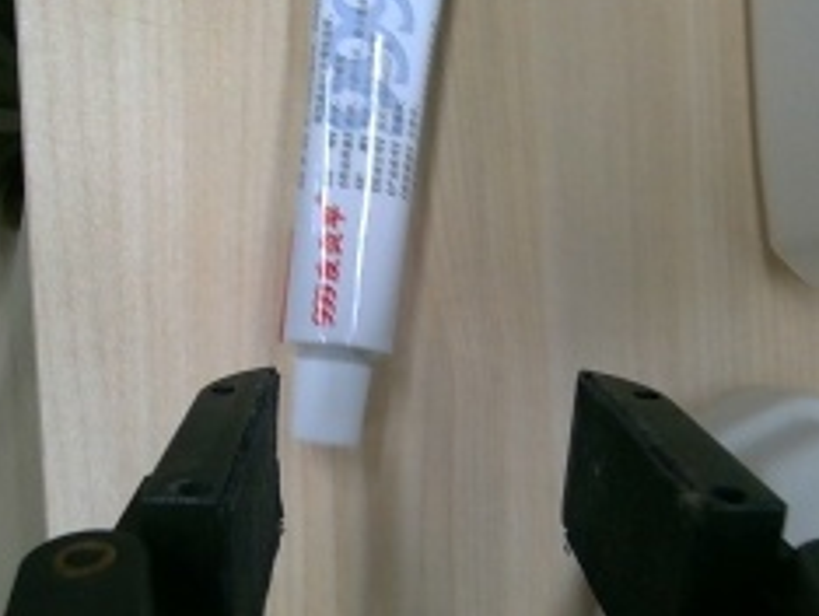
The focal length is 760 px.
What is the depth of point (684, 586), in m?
0.07
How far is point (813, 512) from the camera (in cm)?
13.3
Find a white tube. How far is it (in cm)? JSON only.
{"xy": [358, 96], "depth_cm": 14.0}
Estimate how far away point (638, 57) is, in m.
0.16
